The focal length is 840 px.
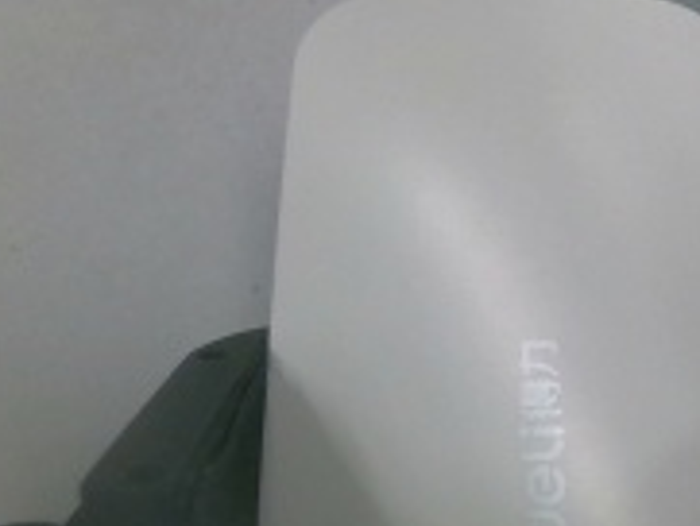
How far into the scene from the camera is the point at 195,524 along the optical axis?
0.07 metres

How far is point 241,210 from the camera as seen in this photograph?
15.5 centimetres

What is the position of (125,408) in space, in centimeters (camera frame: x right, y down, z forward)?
(-3.6, 2.4, 14.0)

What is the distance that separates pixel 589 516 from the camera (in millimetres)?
75

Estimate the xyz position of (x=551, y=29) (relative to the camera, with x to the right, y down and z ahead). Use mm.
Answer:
(23, -27, 97)

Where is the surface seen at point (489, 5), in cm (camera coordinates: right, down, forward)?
(1.6, -3.0, 9.9)

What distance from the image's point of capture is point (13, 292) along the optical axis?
153 millimetres

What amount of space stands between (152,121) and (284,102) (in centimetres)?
2.5

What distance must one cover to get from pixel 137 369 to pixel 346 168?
6.7cm

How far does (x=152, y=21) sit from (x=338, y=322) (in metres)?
0.11

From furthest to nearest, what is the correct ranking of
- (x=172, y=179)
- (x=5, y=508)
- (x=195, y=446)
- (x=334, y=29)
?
1. (x=172, y=179)
2. (x=5, y=508)
3. (x=334, y=29)
4. (x=195, y=446)

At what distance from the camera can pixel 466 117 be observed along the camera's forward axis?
94 mm

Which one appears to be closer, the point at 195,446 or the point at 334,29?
the point at 195,446

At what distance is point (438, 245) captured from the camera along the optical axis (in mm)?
88

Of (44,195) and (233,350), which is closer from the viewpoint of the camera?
(233,350)

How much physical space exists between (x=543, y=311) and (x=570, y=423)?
0.039 feet

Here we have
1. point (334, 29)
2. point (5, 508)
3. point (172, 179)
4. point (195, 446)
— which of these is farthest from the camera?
point (172, 179)

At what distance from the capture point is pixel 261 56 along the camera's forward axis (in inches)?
6.70

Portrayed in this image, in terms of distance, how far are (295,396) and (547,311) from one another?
2.7 centimetres

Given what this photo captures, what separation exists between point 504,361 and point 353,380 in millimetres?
15

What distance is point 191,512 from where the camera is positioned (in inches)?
2.69

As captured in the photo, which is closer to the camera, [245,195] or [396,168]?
[396,168]

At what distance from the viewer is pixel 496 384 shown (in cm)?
8.1
